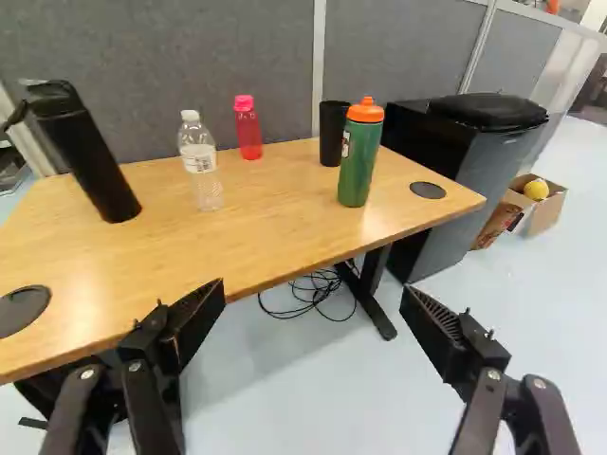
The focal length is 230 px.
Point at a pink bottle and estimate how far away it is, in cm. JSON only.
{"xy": [248, 131], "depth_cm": 67.2}
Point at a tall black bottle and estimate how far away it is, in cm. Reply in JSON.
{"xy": [91, 156], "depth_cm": 37.8}
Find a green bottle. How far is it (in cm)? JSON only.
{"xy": [358, 160], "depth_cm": 46.3}
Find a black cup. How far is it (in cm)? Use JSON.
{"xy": [333, 133], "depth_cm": 63.4}
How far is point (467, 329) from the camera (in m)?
0.123
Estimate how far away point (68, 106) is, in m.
0.334
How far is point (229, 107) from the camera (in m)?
0.741
